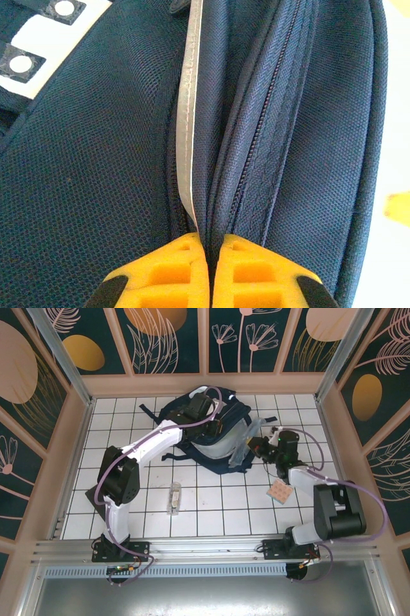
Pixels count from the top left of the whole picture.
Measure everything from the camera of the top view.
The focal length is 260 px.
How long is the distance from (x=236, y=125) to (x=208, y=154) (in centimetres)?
1.5

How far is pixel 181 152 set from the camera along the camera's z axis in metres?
0.095

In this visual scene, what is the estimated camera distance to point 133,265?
0.228ft

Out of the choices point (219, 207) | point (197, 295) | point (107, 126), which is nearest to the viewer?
point (197, 295)

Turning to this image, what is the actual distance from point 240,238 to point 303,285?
0.029 meters

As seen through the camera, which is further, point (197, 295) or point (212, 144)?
point (212, 144)

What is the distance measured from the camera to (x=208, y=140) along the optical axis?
0.096 meters

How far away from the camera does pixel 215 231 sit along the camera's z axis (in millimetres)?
86

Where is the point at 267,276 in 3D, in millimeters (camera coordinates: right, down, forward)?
(17, 33, 70)

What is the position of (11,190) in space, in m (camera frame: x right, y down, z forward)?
(-0.104, 0.020, 0.136)

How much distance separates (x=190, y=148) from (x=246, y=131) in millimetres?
22

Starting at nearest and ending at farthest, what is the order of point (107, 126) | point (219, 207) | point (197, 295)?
1. point (197, 295)
2. point (219, 207)
3. point (107, 126)

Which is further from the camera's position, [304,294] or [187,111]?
[187,111]

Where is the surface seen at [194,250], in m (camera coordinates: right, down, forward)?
(-0.003, 0.029, 0.077)

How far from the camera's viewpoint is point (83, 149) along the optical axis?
0.143 metres

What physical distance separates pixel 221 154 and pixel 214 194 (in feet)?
0.049

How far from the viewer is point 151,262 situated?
0.234 ft

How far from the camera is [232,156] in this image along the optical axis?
0.093 m

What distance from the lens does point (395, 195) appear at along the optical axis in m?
0.149

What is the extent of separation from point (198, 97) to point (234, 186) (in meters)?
0.036

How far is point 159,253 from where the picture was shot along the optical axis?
0.250ft
